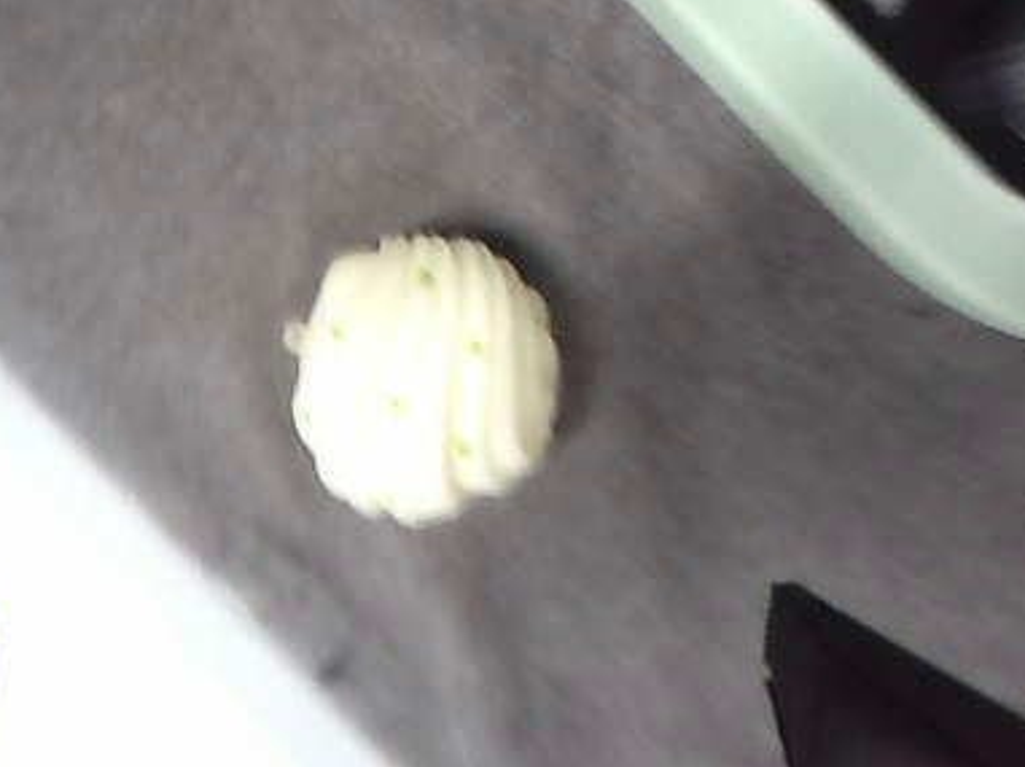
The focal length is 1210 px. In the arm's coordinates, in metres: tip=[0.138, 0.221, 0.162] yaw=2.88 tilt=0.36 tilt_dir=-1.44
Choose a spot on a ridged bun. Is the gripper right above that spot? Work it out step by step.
Ridged bun: at (423, 375)
Going straight down, the gripper lands at: (461, 467)
Offset right in the image ≈ -0.008 m
Offset up in the image ≈ 0.018 m
Image right, in the arm's axes = (cos(yaw), sin(yaw)) = (cos(2.88), sin(2.88)) = (-0.966, 0.259)
Image up, in the arm's axes = (-sin(yaw), cos(yaw)) = (-0.259, -0.966)
Move = offset right × image right + offset up × image up = -0.008 × (-0.966, 0.259) + 0.018 × (-0.259, -0.966) = (0.003, -0.019) m
Target = tip + move = (0.138, 0.221) + (0.003, -0.019) = (0.141, 0.202) m
Distance to move = √(0.003² + (-0.019)²) = 0.019 m
Lined up (within 0.02 m)? 0.019 < 0.02, so yes
